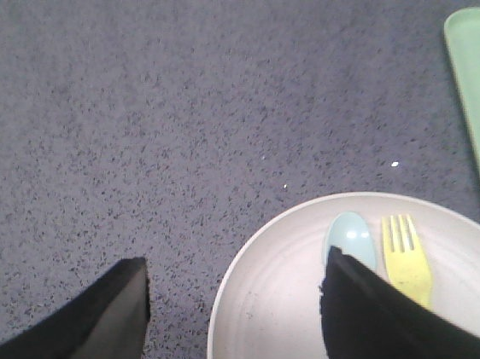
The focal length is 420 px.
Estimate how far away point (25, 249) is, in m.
0.307
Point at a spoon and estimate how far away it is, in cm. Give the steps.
Pixel: (348, 234)
Edges: (327, 236), (372, 242)
Apparent size = sqrt((372 - 327)**2 + (242 - 236)**2) = 45 px
Real size ~ 3.0 cm
Depth = focal length * real size / apparent size = 420 * 3.0 / 45 = 28.0 cm
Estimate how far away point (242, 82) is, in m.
0.390
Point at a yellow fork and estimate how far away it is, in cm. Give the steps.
Pixel: (406, 264)
Edges: (386, 269), (425, 256)
Apparent size = sqrt((425 - 386)**2 + (269 - 256)**2) = 41 px
Real size ~ 2.6 cm
Depth = focal length * real size / apparent size = 420 * 2.6 / 41 = 26.6 cm
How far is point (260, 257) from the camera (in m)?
0.275
